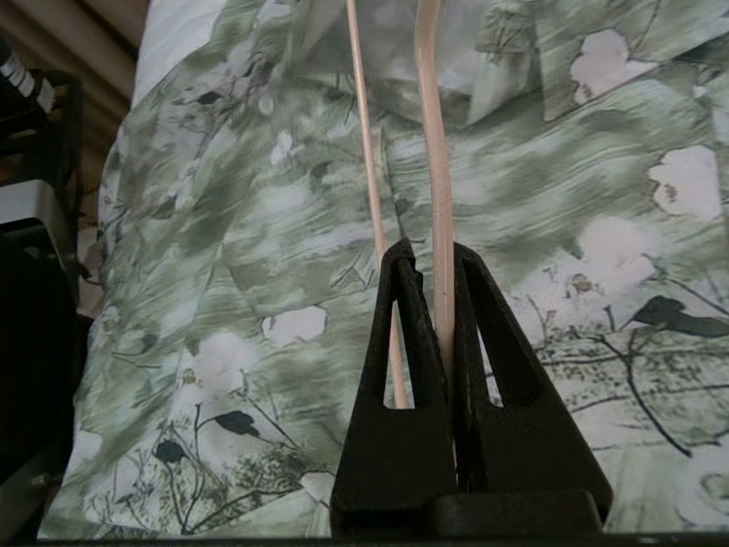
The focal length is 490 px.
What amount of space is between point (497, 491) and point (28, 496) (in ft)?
1.38

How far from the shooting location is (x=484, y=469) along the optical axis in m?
0.07

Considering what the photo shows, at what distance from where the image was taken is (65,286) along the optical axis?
0.48m

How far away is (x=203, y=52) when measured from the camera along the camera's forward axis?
0.47m

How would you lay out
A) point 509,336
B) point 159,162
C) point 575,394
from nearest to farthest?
1. point 509,336
2. point 575,394
3. point 159,162

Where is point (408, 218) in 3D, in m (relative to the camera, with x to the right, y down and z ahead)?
(0.025, -0.031, 0.273)

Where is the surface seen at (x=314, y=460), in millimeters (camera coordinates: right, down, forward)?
(-24, 89, 232)

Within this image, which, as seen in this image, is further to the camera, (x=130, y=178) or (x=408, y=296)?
(x=130, y=178)

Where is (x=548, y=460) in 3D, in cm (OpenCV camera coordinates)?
(2.7, 2.8, 7.1)

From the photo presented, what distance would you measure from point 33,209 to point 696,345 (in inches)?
21.39

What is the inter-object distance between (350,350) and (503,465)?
185mm

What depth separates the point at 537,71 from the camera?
25.7cm

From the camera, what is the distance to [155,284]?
1.207 feet

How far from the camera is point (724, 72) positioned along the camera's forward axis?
0.22 meters

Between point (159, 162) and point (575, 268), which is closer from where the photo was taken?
point (575, 268)

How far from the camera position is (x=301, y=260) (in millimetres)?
301

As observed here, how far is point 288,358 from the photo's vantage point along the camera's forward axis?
26.1cm

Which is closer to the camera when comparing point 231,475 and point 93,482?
point 231,475

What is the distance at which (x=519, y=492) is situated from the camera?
67 millimetres

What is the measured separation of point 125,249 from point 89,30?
1.20m

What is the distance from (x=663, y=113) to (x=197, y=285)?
0.29m

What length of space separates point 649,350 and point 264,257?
0.734 feet

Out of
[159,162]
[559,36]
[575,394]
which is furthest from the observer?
[159,162]
